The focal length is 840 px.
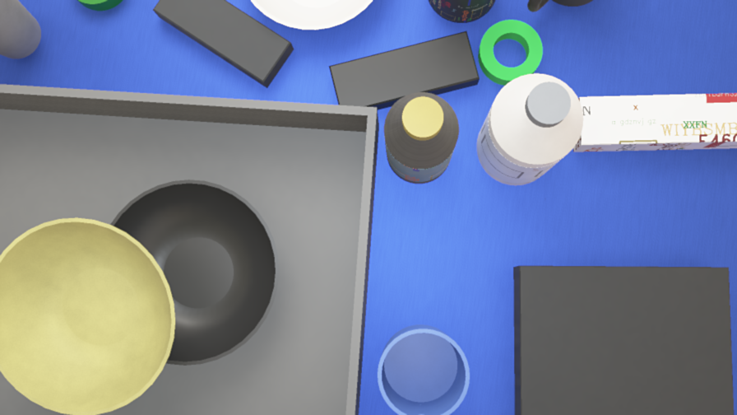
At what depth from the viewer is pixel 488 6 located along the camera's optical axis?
0.74 meters

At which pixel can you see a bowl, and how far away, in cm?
(206,263), 74.7 cm

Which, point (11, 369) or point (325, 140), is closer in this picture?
point (11, 369)

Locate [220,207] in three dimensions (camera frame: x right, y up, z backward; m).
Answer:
(-0.130, 0.000, -0.736)

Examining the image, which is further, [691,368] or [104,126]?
[104,126]

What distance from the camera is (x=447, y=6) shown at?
0.73 m

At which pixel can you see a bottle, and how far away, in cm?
(420, 137), 60.8 cm

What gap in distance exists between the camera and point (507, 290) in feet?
2.43

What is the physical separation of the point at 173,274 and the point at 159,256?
0.02 metres

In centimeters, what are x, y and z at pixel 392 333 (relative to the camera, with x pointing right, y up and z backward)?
(2.2, -11.1, -74.1)

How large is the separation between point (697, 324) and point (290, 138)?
384 mm

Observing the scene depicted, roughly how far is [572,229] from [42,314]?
46.1 centimetres

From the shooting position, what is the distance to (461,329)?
2.425ft

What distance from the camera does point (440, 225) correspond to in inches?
29.51

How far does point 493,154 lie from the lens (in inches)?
26.45

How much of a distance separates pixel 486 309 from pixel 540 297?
5.8 cm

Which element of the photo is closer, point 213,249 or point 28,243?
point 28,243

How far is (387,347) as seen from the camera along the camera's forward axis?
2.104 feet

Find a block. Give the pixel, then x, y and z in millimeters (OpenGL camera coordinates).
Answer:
(406, 72), at (34, 119, -741)

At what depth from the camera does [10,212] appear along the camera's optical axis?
0.76 metres
